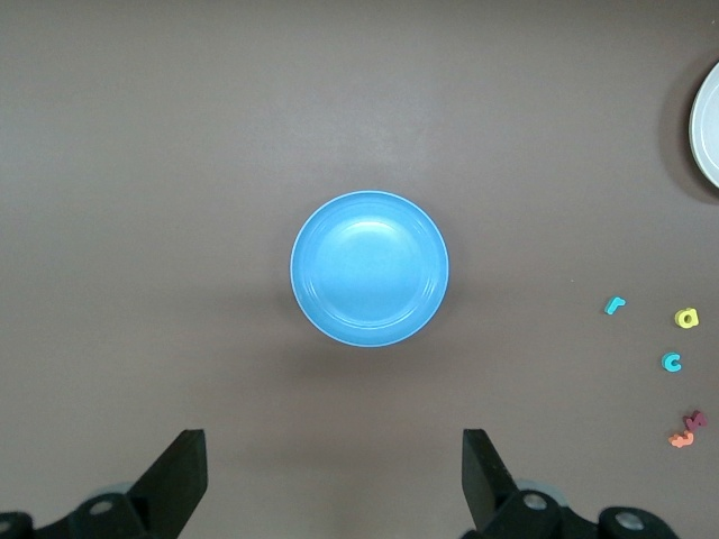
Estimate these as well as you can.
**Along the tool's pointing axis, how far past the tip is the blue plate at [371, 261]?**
Looks like 15.9 inches.

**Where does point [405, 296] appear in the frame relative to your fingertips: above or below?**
In the frame, point [405, 296] is above the fingertips.

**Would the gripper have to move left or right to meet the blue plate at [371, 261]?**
Should be right.

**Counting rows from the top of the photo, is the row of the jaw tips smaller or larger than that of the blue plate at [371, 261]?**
The row number is larger for the jaw tips.

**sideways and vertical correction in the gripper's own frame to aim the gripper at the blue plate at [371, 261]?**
You'd move 0.8 inches to the right and 1.7 inches up.

